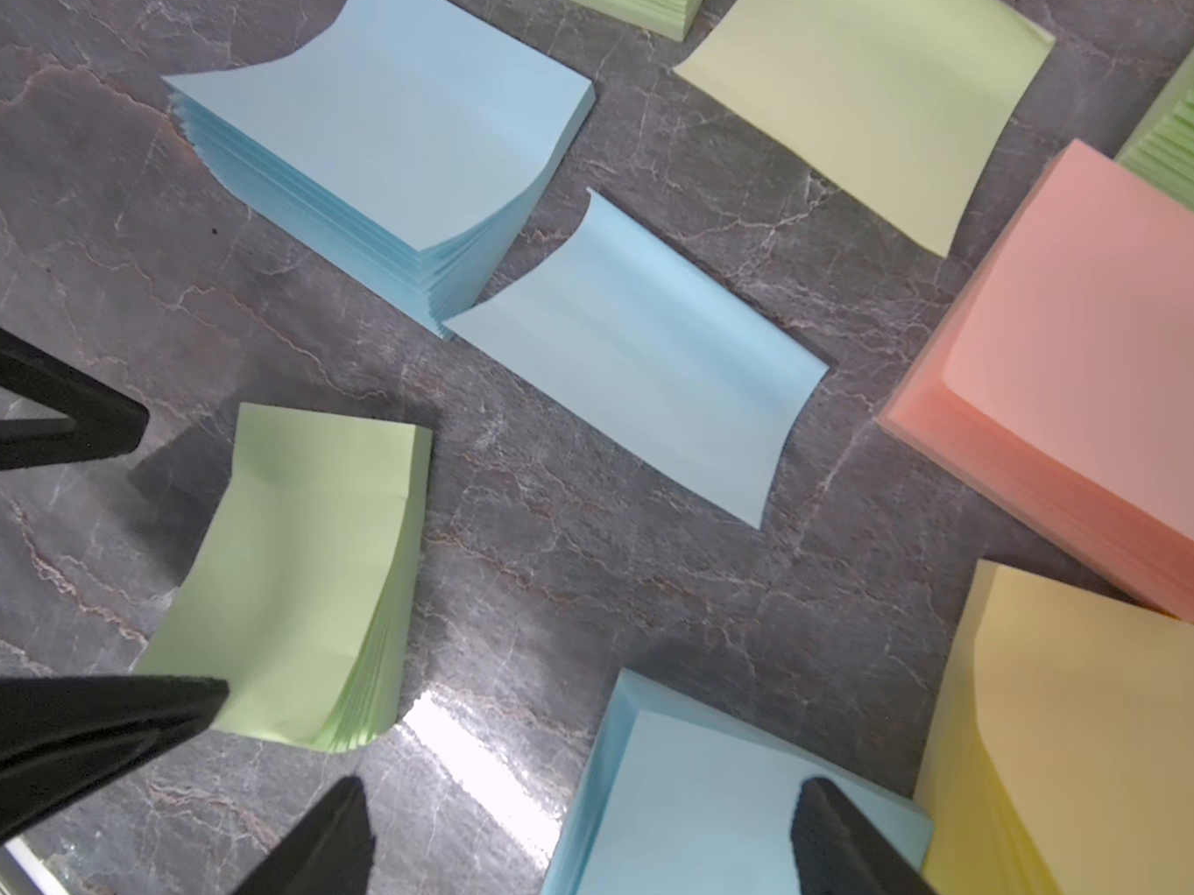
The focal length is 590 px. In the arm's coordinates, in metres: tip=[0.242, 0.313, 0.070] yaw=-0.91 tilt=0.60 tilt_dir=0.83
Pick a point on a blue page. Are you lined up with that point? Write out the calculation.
Blue page: pixel (618, 325)
Where the gripper would land if it went straight down: (600, 741)
Offset right in the picture ≈ 0.003 m
Offset up in the picture ≈ 0.097 m
Picture right, in the arm's axes = (cos(yaw), sin(yaw)) = (cos(-0.91), sin(-0.91)) = (0.614, -0.790)
Picture up, in the arm's axes = (-sin(yaw), cos(yaw)) = (0.790, 0.614)
Move = offset right × picture right + offset up × picture up = 0.003 × (0.614, -0.790) + 0.097 × (0.790, 0.614) = (0.078, 0.057) m
New position = tip + move = (0.242, 0.313) + (0.078, 0.057) = (0.320, 0.370) m
Distance to move = √(0.078² + 0.057²) = 0.097 m
Lined up (within 0.02 m)? 0.097 ≥ 0.02, so no
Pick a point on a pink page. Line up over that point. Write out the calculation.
Pink page: pixel (1143, 347)
Where the gripper would land if it went straight down: (600, 741)
Offset right in the picture ≈ 0.127 m
Offset up in the picture ≈ 0.085 m
Picture right, in the arm's axes = (cos(yaw), sin(yaw)) = (cos(-0.91), sin(-0.91)) = (0.614, -0.790)
Picture up, in the arm's axes = (-sin(yaw), cos(yaw)) = (0.790, 0.614)
Move = offset right × picture right + offset up × picture up = 0.127 × (0.614, -0.790) + 0.085 × (0.790, 0.614) = (0.145, -0.048) m
New position = tip + move = (0.242, 0.313) + (0.145, -0.048) = (0.387, 0.265) m
Distance to move = √(0.145² + (-0.048)²) = 0.153 m
Already lined up (within 0.02 m)? 0.153 ≥ 0.02, so no
